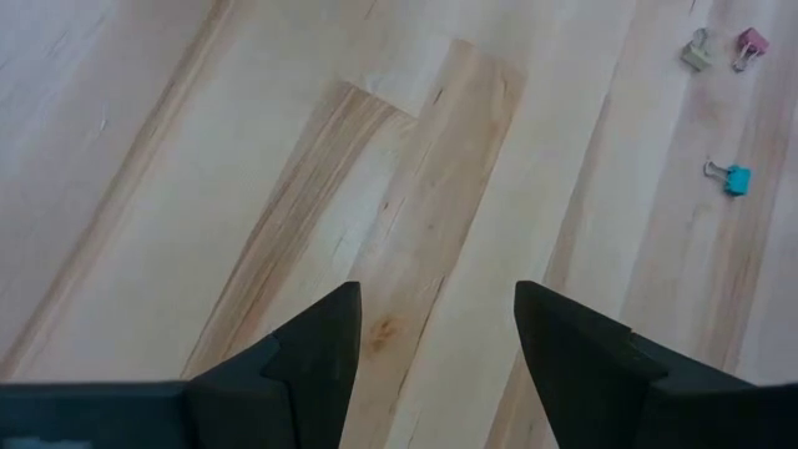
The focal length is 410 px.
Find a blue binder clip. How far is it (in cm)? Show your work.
Pixel: (736, 175)
Opposite edges: (705, 175), (748, 183)
Span in the image = sqrt((748 - 705)**2 + (183 - 175)**2) = 44 px
Physical span ~ 2.4 cm
Depth = focal length * physical span / span in the image = 410 * 2.4 / 44 = 22.4 cm
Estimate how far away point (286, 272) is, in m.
0.169
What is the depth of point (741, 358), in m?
0.217
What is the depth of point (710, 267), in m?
0.218
